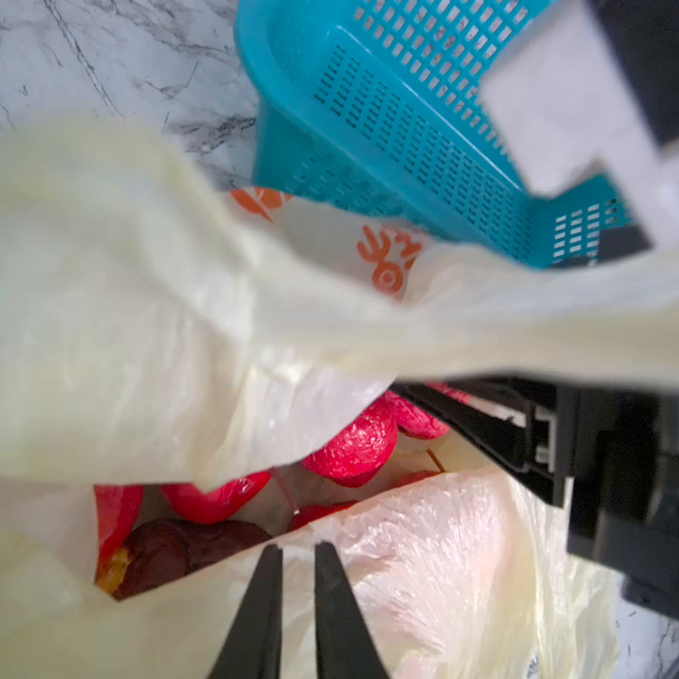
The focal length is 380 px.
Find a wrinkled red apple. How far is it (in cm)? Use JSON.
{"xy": [354, 456], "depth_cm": 18.8}
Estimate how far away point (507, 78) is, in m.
0.069
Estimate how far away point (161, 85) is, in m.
0.238
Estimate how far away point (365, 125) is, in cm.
31.2
